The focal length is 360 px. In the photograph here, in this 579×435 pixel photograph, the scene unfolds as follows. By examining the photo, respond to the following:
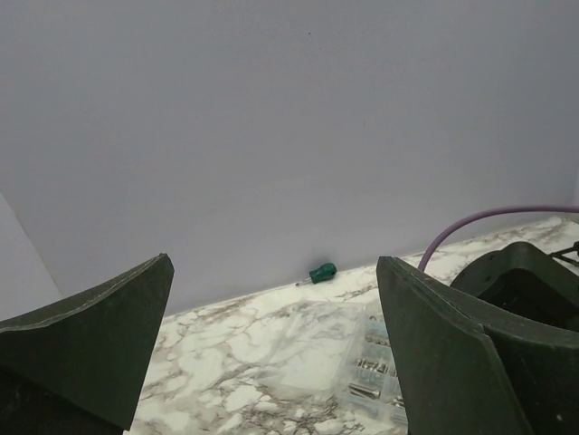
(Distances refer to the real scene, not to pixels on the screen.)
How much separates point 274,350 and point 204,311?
0.668ft

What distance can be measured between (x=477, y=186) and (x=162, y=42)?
70.8cm

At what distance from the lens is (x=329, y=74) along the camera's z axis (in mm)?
635

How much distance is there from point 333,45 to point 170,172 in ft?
1.21

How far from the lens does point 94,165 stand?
0.62 m

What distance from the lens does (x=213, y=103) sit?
614mm

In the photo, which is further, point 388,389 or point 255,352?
point 255,352

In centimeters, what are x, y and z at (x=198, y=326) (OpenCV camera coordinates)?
(-19.0, 21.3, 72.0)

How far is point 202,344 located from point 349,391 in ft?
0.97

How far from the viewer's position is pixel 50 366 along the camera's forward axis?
75mm

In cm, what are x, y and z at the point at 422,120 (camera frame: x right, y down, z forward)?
(26.2, -20.4, 70.9)

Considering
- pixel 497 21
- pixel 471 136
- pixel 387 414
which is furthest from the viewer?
pixel 471 136

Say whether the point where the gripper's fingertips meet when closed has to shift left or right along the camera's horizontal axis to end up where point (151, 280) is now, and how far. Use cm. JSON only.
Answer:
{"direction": "left", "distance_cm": 4.5}

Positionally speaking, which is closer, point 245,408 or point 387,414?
point 387,414

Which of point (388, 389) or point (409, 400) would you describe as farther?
point (388, 389)

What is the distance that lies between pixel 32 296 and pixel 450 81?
863 millimetres

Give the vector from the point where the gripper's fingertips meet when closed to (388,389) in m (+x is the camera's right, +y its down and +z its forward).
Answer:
(0.150, 0.229, 0.373)

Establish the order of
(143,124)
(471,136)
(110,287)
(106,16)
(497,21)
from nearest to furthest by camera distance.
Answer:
1. (110,287)
2. (106,16)
3. (143,124)
4. (497,21)
5. (471,136)

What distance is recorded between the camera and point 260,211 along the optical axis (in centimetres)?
72.0

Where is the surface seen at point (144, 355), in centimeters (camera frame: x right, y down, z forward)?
(-5.1, 4.6, 12.2)

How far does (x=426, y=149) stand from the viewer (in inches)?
29.11

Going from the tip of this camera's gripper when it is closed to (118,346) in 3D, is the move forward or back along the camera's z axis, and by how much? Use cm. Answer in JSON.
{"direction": "back", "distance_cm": 4.5}

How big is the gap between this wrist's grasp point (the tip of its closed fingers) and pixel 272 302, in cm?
62.3

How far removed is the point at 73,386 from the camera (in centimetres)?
8.3

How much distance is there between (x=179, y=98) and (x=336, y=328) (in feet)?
1.62

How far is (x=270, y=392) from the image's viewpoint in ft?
1.83

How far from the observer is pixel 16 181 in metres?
0.60
